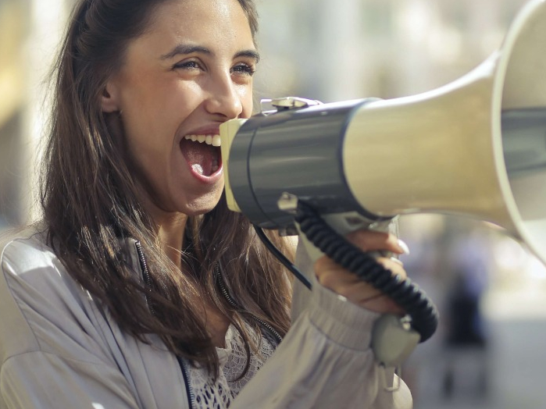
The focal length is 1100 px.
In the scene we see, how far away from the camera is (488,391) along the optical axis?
26.6ft

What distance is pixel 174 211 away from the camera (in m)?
1.36

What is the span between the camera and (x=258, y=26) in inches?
60.2

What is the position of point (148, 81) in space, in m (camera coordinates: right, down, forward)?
(-0.14, -0.14, 1.27)

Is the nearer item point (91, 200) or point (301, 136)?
point (301, 136)

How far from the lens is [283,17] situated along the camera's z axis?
47.2ft

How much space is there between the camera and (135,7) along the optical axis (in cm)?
128

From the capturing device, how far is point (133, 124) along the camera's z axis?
1.30 m

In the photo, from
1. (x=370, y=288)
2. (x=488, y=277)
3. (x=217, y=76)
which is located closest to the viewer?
(x=370, y=288)

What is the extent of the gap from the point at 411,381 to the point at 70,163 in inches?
221

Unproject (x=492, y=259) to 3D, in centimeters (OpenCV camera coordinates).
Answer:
(348, 87, 1742)

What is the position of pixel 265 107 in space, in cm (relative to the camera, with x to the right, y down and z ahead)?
(-1, -10, 113)

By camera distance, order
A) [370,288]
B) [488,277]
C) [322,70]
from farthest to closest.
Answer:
[322,70] → [488,277] → [370,288]

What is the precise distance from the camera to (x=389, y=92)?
14360mm

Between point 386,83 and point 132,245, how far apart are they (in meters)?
14.3

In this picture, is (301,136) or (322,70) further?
(322,70)

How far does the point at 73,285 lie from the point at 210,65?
11.5 inches

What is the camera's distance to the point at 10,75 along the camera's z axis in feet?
89.7

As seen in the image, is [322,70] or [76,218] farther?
[322,70]

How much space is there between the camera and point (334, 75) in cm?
1686

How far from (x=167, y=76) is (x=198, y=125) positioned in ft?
0.21

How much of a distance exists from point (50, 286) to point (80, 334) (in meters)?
0.06

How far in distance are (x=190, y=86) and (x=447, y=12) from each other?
1074cm
